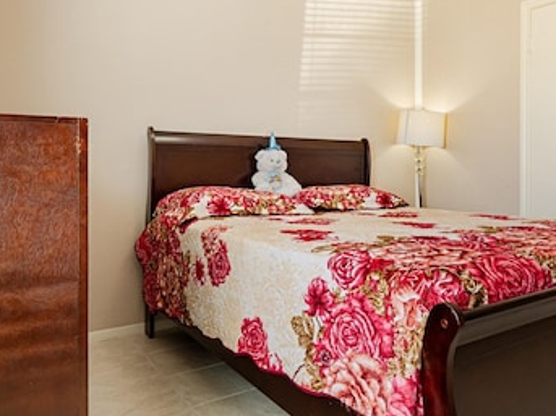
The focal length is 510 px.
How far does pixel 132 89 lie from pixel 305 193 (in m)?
1.16

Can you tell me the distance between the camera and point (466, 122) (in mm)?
3764

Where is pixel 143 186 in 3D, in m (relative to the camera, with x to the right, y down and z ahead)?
(-0.76, -0.13, 3.04)

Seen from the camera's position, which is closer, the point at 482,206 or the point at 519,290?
the point at 519,290

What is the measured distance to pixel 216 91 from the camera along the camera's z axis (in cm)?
321

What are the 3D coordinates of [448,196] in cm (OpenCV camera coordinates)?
(136, -9, 396)

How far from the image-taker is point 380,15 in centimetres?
388

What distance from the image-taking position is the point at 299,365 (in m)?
1.57

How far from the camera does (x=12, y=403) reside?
115cm

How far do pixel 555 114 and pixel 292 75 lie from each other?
178cm

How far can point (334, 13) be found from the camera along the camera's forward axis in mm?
3649

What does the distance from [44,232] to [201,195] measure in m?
1.51

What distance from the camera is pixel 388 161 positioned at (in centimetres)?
403

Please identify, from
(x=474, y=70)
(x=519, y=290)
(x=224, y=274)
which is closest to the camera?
(x=519, y=290)

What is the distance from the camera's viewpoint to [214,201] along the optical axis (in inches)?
103

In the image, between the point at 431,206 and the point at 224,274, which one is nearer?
the point at 224,274

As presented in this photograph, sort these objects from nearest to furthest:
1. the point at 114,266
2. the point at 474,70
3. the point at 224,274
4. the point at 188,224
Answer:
the point at 224,274 < the point at 188,224 < the point at 114,266 < the point at 474,70

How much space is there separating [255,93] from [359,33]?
106 cm

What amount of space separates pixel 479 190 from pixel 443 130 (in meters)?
0.55

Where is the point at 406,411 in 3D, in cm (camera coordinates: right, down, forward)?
(29, 46, 118)

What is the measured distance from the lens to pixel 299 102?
355 centimetres

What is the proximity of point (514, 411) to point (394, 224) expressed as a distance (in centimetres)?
109

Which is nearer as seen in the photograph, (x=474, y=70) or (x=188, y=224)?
(x=188, y=224)
